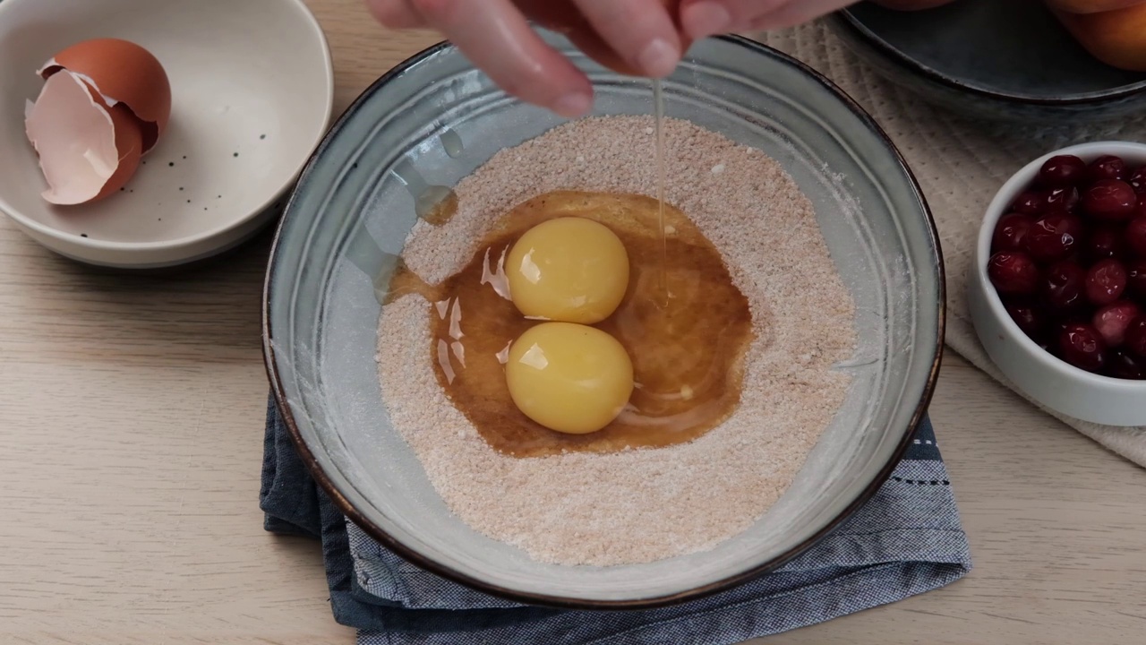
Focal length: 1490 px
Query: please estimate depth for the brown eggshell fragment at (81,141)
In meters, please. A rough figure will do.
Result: 0.53
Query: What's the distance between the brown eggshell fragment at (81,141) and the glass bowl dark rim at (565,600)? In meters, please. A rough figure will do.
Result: 0.25
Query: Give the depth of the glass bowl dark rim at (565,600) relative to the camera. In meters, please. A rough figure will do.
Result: 0.42
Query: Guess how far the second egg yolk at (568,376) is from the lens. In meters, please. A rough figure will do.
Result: 0.48
